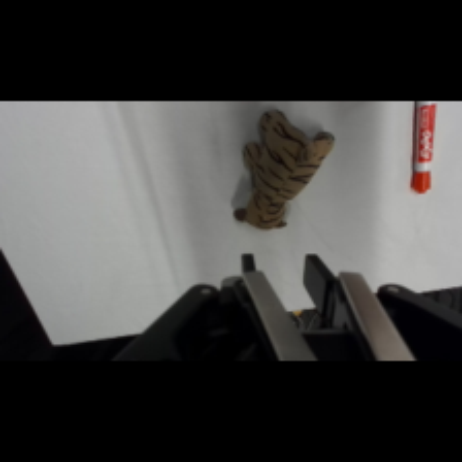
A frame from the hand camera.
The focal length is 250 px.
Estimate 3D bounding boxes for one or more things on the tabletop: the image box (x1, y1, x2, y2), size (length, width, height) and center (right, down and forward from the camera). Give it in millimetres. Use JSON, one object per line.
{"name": "red marker", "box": [412, 101, 437, 194], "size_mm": [109, 20, 16], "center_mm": [242, -105, 317]}
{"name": "brown striped plush toy", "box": [235, 111, 334, 229], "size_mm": [141, 91, 32], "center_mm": [55, -70, 324]}

